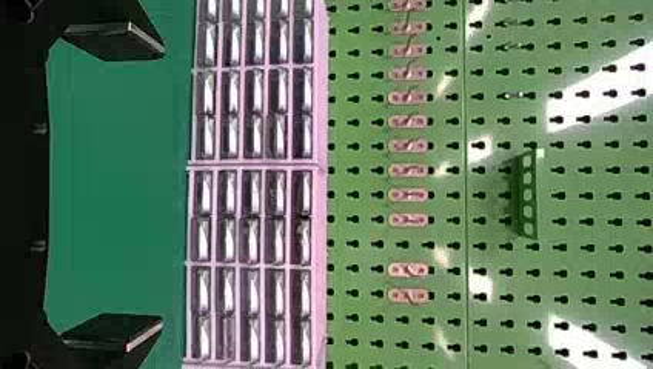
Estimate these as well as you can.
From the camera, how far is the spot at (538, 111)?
It's roughly 65 centimetres from the lens.
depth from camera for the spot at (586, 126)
It's roughly 64 centimetres from the lens.
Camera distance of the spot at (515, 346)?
63 centimetres, roughly.
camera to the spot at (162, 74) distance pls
Close to 49 centimetres.
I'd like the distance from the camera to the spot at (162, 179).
Close to 49 centimetres.
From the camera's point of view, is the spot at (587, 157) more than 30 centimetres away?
yes
